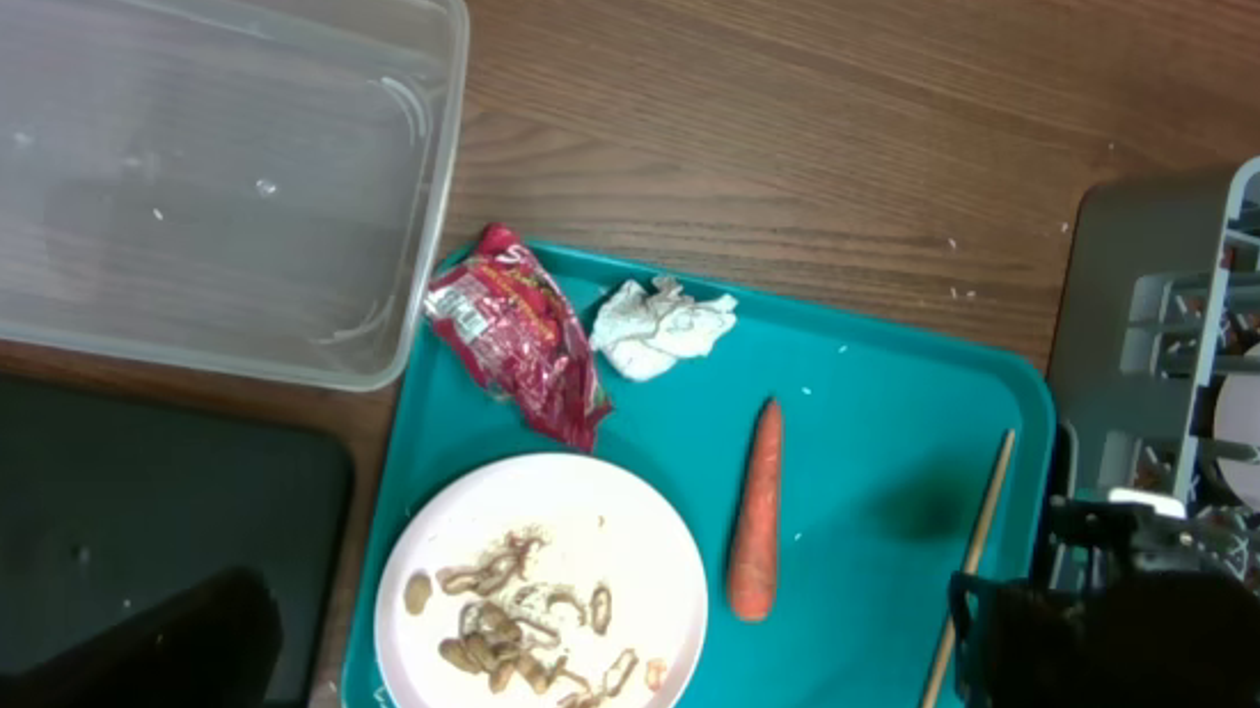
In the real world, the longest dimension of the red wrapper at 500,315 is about 11.7 cm.
